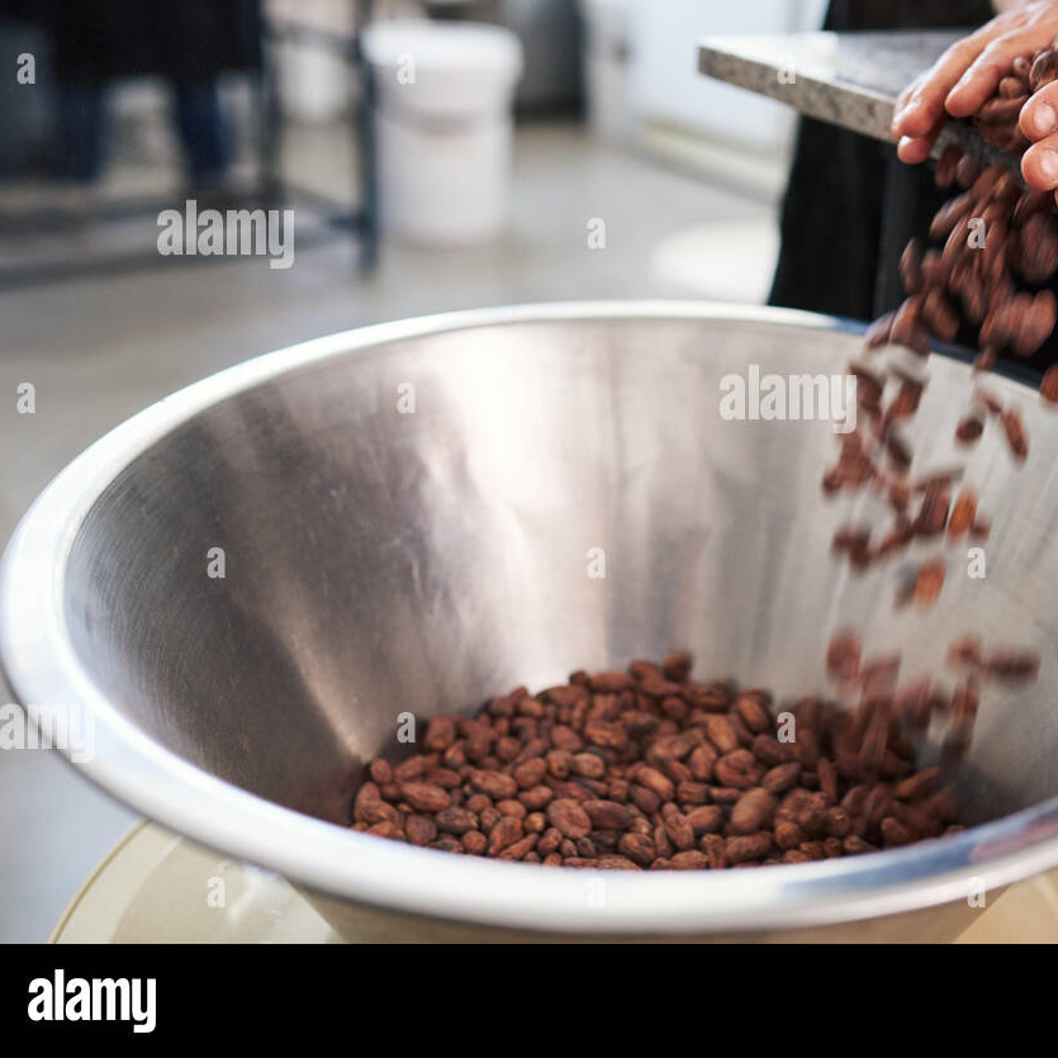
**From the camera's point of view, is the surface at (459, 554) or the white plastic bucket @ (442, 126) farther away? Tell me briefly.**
Looks like the white plastic bucket @ (442, 126).

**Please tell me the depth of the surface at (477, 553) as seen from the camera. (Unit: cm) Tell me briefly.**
Around 119.7 centimeters.

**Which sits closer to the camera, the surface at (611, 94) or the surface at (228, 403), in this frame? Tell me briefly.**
The surface at (228, 403) is in front.

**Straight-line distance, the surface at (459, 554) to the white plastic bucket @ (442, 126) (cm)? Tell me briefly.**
Straight line: 211.7 centimeters.

